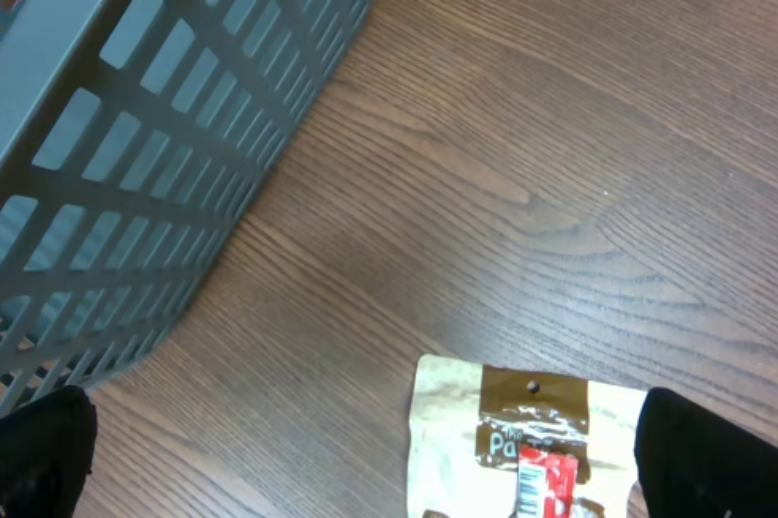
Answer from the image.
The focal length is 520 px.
Viewed in portrait after a clockwise quarter-turn, does the grey plastic lattice basket near (95,78) lie toward the bottom or top?
(A) bottom
(B) top
=> (B)
Which vertical edge of the frame is not the closest one to the grey plastic lattice basket near (95,78), right or left?
(A) right
(B) left
=> (A)
